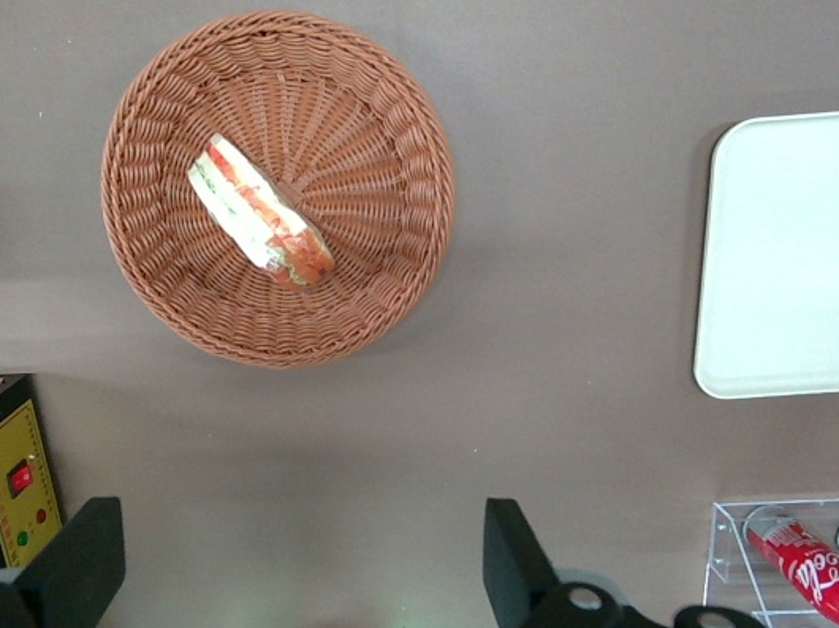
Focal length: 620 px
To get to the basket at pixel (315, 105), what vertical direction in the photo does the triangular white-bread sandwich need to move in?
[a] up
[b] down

[a]

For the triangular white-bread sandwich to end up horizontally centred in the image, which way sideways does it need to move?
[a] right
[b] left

[a]

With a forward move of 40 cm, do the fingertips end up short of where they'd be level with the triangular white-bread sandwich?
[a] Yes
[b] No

[b]

